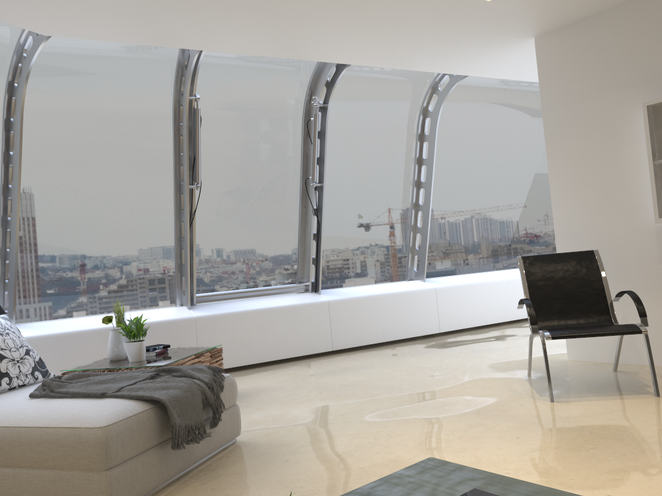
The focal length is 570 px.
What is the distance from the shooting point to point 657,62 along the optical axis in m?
4.41

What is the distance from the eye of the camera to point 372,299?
684cm

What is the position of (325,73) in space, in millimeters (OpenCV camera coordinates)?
(-58, -1854, 6078)

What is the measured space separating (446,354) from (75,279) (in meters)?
3.83

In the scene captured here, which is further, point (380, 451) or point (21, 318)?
point (21, 318)

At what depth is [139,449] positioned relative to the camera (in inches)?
104

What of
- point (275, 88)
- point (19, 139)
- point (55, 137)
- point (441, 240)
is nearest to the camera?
point (19, 139)

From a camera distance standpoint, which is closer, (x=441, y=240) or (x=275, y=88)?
(x=275, y=88)

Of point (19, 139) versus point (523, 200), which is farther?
point (523, 200)

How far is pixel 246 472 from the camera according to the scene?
294 centimetres

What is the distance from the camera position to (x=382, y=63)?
5.48m

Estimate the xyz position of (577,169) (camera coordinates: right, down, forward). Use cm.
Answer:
(212, -67, 492)

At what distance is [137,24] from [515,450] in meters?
3.77

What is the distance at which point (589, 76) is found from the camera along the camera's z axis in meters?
4.80

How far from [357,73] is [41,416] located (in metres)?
4.94

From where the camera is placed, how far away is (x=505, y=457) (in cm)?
281

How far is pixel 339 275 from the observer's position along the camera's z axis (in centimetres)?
721

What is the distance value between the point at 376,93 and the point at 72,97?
3300 mm

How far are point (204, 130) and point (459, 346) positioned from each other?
3.63 meters

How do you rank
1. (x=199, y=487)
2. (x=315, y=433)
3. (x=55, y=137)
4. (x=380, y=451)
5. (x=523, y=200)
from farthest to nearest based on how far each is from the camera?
(x=523, y=200), (x=55, y=137), (x=315, y=433), (x=380, y=451), (x=199, y=487)

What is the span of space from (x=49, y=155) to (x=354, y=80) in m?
3.29

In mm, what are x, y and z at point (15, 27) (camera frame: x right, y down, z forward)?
(-2591, -1812, 4704)

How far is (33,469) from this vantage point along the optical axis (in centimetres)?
258
